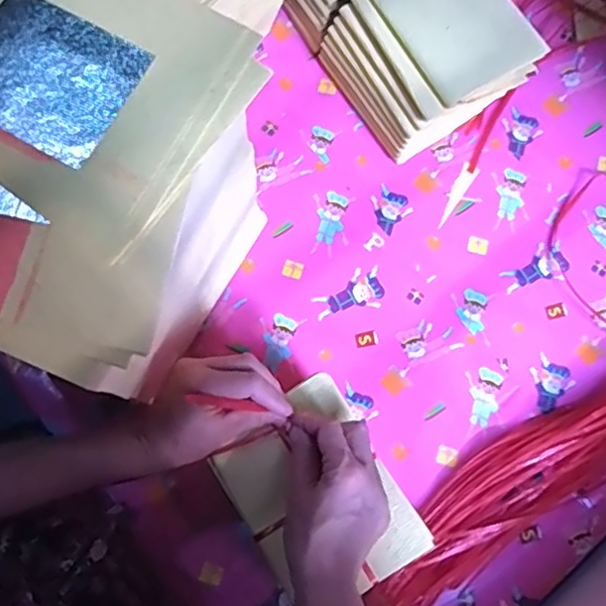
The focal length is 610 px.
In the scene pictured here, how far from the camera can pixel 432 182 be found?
67.9 centimetres

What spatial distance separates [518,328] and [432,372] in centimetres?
10.5

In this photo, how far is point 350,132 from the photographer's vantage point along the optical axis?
2.257 feet

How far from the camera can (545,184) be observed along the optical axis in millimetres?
681

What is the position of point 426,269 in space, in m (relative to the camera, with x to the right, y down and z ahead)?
(0.134, -0.036, 0.660)

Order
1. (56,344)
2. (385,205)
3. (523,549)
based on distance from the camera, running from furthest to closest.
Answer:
(385,205) > (523,549) > (56,344)

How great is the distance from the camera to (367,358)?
0.64 m

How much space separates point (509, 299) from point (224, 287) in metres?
0.30

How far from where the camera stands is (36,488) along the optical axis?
1.417 feet

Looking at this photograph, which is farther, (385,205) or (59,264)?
(385,205)

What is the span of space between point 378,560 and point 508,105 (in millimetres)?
507

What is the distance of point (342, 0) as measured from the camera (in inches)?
24.53

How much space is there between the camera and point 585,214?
2.222 ft

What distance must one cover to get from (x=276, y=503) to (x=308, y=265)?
10.44 inches

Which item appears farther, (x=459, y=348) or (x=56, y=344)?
(x=459, y=348)

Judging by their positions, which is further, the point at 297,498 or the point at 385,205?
the point at 385,205

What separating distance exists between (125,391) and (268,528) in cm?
15.5

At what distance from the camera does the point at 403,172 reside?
0.68 metres

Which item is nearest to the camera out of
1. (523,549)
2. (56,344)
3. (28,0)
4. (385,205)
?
(56,344)

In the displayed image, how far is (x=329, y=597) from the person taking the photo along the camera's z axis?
403 mm

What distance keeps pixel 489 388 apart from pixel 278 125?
14.42 inches

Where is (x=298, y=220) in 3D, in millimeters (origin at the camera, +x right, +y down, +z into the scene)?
(-5, -90, 664)

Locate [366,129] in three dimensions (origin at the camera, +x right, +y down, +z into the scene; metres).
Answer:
(0.072, -0.198, 0.694)
